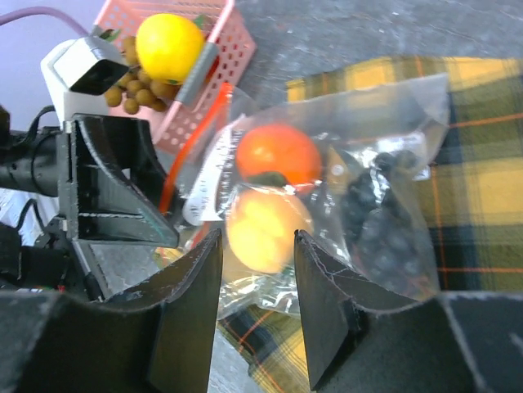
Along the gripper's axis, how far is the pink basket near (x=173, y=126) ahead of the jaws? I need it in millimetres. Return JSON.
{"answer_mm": 225}
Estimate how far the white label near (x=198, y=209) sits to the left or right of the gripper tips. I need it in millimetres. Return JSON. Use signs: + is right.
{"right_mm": -54}
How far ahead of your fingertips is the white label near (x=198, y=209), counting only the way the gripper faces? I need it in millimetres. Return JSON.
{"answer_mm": 91}
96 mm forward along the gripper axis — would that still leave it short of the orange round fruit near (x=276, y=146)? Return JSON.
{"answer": true}
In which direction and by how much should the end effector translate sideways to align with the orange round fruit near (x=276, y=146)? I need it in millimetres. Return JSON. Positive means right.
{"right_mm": 16}
